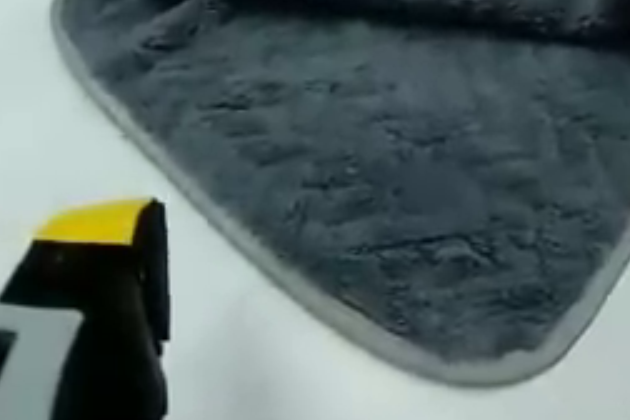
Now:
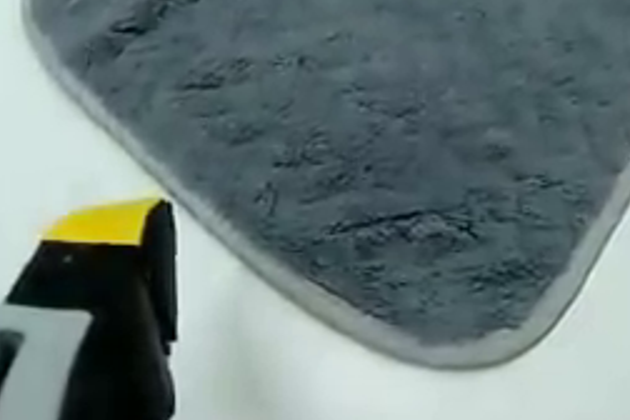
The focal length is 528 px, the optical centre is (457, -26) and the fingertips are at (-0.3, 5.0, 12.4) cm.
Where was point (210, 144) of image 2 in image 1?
[240, 162]
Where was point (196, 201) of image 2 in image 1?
[222, 216]
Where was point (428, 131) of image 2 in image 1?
[452, 159]
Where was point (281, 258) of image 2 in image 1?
[307, 276]
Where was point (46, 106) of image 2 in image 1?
[71, 114]
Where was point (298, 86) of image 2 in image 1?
[329, 111]
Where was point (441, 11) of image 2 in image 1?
[468, 44]
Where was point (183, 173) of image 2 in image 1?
[212, 189]
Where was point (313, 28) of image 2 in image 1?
[343, 56]
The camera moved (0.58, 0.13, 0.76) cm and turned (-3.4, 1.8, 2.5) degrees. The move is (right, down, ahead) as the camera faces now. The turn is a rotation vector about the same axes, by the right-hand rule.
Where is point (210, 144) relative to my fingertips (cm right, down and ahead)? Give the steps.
Match in image 1: (240, 162)
Lens distortion: too large to triangulate
Depth ≈ 16.3 cm
Right of the camera ≈ -8.6 cm
Down from the camera ≈ 5.9 cm
From the fingertips = (right, down, depth) - fingertips = (-8.6, 5.9, 16.3) - (-0.3, 5.0, 12.4) = (-8.3, 0.9, 3.9) cm
Between the fingers? no
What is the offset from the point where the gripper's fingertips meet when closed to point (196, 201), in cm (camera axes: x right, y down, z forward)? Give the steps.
Match in image 1: (222, 216)
Lens distortion: too large to triangulate
Depth ≈ 14.5 cm
Right of the camera ≈ -8.5 cm
Down from the camera ≈ 7.4 cm
From the fingertips = (right, down, depth) - fingertips = (-8.5, 7.4, 14.5) - (-0.3, 5.0, 12.4) = (-8.2, 2.4, 2.1) cm
Between the fingers? no
